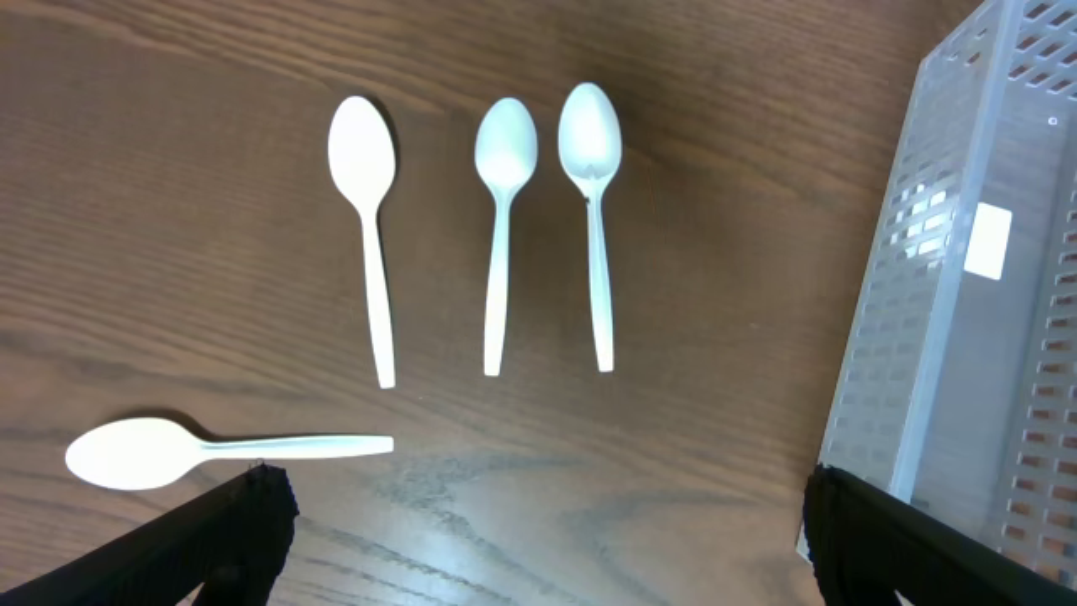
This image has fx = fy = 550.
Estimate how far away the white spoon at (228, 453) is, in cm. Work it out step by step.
Physical size ~ 17.1 cm
Edge pixels: (66, 453), (379, 453)
Apparent size = 379 - 66 = 313 px
Distance = focal length * physical size / apparent size = 550 * 17.1 / 313 = 30.0 cm
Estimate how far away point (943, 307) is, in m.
0.242
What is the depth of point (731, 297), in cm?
32.5
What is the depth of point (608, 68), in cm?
34.1
